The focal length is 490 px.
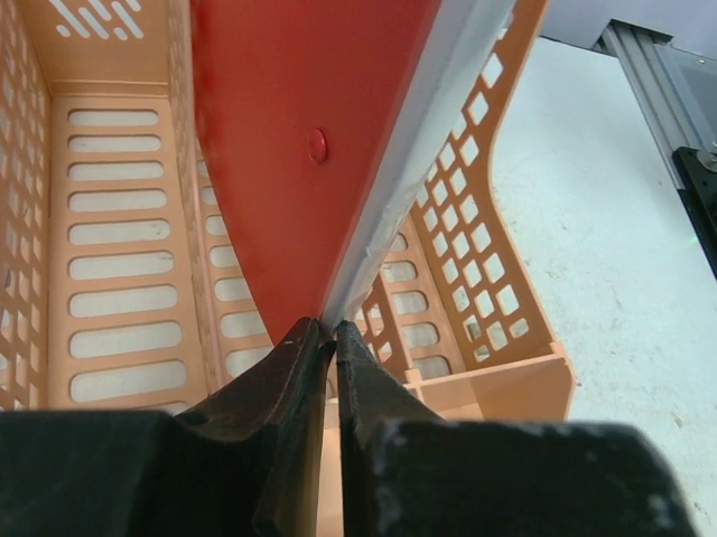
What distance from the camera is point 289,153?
6.03 inches

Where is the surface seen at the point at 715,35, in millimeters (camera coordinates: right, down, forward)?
(461, -302, 636)

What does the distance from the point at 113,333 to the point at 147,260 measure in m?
0.05

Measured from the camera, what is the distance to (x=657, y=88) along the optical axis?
57.6 centimetres

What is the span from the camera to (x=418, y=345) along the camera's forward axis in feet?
1.05

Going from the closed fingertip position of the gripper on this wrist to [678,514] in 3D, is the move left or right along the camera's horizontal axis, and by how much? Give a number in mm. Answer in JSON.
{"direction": "right", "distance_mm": 30}

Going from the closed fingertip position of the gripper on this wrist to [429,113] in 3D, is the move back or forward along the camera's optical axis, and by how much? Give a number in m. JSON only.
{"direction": "back", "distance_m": 0.064}

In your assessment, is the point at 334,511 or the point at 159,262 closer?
the point at 334,511

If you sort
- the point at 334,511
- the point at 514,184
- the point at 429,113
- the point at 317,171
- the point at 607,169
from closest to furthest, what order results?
the point at 429,113, the point at 317,171, the point at 334,511, the point at 514,184, the point at 607,169

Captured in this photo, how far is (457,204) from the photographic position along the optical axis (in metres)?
0.31

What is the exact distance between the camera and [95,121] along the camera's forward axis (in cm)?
33.3

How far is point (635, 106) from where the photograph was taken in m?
0.54

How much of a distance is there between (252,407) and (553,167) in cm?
43.6

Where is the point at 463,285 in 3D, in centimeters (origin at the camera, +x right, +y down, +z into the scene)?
(6.6, 1.1, 31.0)

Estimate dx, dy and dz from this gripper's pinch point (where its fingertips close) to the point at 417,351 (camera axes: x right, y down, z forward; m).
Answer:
(0.047, 0.035, 0.166)

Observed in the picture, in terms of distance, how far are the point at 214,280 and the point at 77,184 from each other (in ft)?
0.36

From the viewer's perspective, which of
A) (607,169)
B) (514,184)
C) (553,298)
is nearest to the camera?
(553,298)

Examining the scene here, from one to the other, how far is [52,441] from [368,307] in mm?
228

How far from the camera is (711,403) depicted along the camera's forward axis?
0.37 meters

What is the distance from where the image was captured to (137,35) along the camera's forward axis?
310 millimetres

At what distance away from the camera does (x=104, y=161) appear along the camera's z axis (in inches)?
12.53

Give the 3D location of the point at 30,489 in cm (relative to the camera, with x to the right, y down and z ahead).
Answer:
(-2.1, 1.4, 3.0)

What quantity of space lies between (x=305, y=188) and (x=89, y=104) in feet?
0.89

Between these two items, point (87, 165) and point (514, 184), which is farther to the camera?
point (514, 184)

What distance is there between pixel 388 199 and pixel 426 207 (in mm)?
250

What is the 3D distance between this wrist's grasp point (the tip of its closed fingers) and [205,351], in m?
0.14

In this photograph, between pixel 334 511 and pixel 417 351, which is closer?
pixel 334 511
